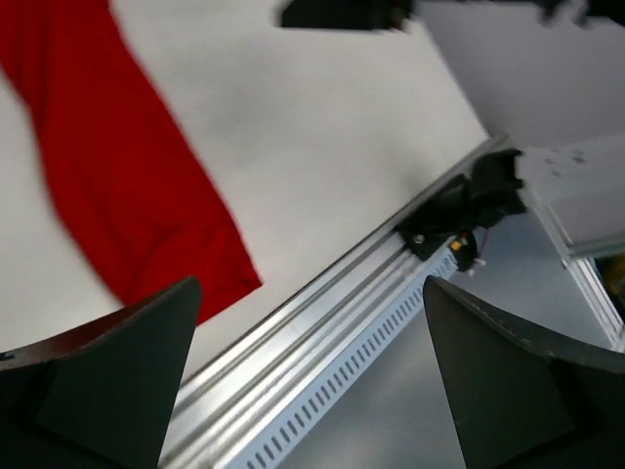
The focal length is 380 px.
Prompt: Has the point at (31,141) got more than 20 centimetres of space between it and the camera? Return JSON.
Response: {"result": true}

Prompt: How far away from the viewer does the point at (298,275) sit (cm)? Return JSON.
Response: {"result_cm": 47.0}

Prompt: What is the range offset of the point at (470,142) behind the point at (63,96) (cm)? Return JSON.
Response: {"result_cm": 34.8}

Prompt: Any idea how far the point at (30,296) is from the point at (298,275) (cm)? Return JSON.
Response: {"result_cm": 26.7}

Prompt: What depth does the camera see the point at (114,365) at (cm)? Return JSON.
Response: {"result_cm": 8.7}

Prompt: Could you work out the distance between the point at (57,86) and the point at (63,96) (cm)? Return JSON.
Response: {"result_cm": 1.1}

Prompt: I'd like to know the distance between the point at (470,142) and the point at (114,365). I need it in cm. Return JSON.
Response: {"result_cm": 75.3}

